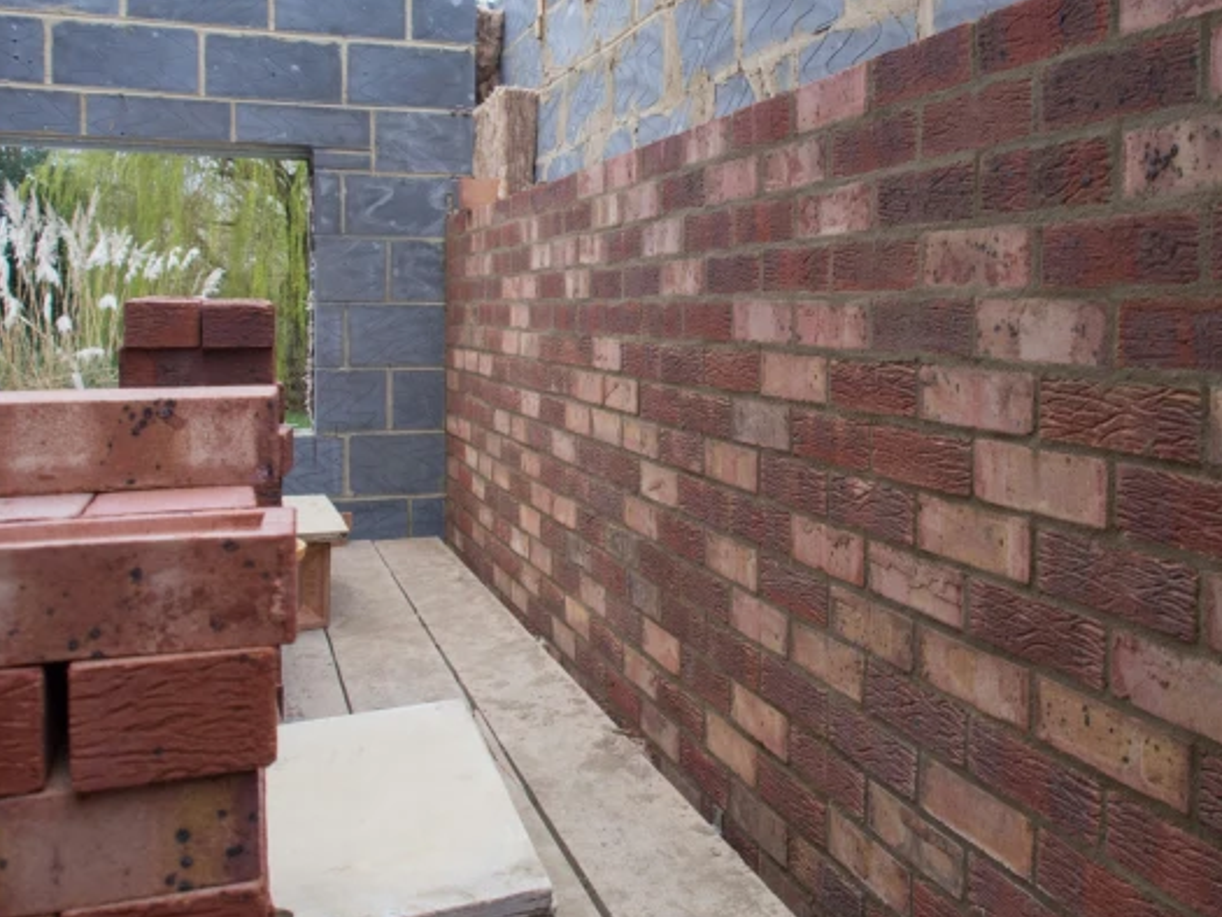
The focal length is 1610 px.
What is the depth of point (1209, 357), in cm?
125.0
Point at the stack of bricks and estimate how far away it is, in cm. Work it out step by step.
Position in the image: (199, 347)
Endpoints: (124, 322), (278, 375)
Span in the image = sqrt((278 - 124)**2 + (375 - 322)**2) = 163 px
Physical span ~ 20.5 cm
Depth = focal length * physical span / span in the image = 1610 * 20.5 / 163 = 202.5 cm
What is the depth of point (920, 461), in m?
1.577
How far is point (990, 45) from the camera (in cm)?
147.3
